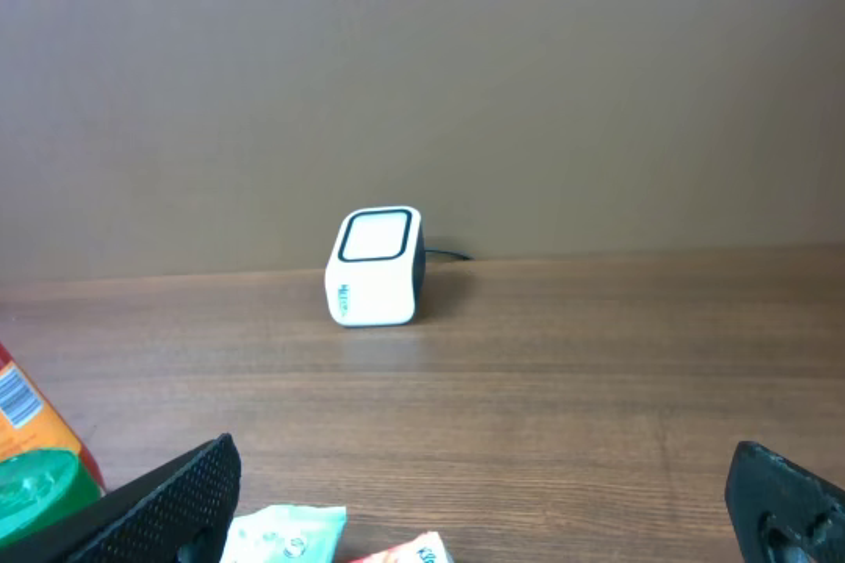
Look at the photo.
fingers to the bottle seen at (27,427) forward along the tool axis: 0.149 m
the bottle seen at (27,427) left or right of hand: Left
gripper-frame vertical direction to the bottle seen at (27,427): Down
